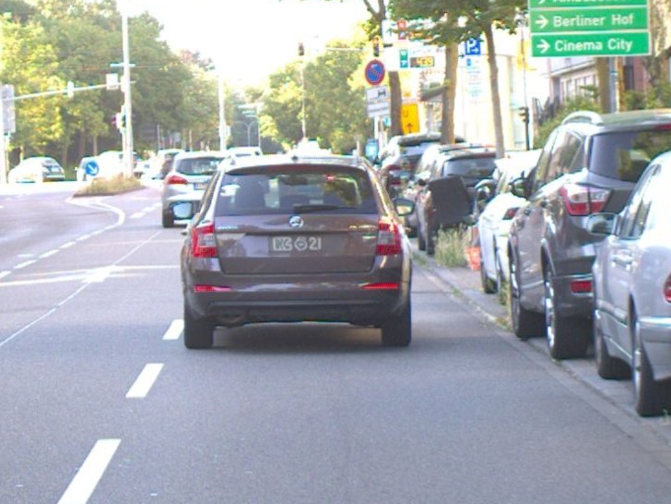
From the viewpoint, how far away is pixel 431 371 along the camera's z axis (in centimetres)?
2096

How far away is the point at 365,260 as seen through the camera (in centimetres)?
2266

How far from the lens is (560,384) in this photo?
19.8 meters

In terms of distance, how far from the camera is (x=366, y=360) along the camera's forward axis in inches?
868

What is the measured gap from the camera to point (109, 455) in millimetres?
15626

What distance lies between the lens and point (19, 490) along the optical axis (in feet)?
45.9

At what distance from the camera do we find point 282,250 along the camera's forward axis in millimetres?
22582

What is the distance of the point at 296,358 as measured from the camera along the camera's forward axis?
74.3ft

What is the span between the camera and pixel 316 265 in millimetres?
22660
